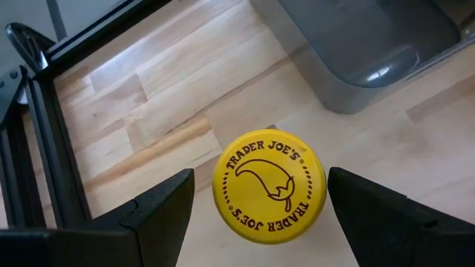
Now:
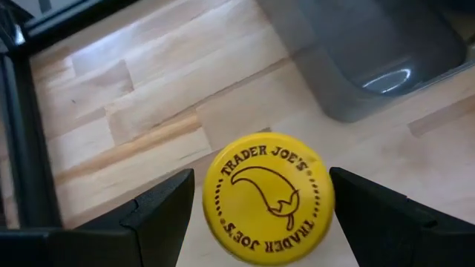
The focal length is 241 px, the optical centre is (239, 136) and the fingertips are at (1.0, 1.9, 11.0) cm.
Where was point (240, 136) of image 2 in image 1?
[242, 134]
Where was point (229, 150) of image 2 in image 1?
[232, 147]
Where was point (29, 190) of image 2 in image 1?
[63, 197]
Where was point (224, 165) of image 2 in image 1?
[228, 160]
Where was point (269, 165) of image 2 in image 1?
[266, 157]
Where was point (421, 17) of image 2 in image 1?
[413, 7]
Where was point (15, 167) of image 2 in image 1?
[50, 178]
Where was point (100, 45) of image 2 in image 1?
[114, 62]
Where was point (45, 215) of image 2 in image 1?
[78, 218]
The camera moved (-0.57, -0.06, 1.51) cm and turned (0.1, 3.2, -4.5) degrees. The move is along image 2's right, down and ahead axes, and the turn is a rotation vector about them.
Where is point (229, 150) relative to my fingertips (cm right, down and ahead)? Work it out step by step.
Match in image 1: (232, 147)
Lens distortion: small
Corrected for the turn = (232, 147) rotated by (-0.1, -3.2, 4.5) degrees = (218, 146)
Shift in x = 218 - 229 = -11 px
Pixels from centre = 218 - 239 = -21 px
Depth = (focal length * move right - pixels from centre * move ahead) / shift = (241 * (-0.57) - (-21) * 1.51) / (-11) = (-137.37 - (-31.71)) / (-11) = -105.66 / (-11) = 9.6 cm
Right of the camera = (x - centre x) * depth / focal length = (229 - 239) * 9.6 / 241 = -0.4 cm
Down from the camera = (y - centre y) * depth / focal length = (150 - 136) * 9.6 / 241 = 0.6 cm
Offset = (right, down, depth) - fingertips = (-0.4, 0.6, 9.6) - (1.0, 1.9, 11.0) = (-1.4, -1.3, -1.4) cm
Would closing now pinch that exact spot? maybe
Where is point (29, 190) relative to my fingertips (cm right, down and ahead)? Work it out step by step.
Match in image 1: (63, 197)
Lens distortion: small
Corrected for the turn = (63, 197) rotated by (-0.1, -3.2, 4.5) degrees = (37, 185)
Shift in x = 37 - 29 = 8 px, too small to triangulate
Depth: about 20.8 cm
Right of the camera: about -18.4 cm
Down from the camera: about 4.7 cm
Offset = (right, down, depth) - fingertips = (-18.4, 4.7, 20.8) - (1.0, 1.9, 11.0) = (-19.4, 2.8, 9.8) cm
Would closing now pinch that exact spot? no
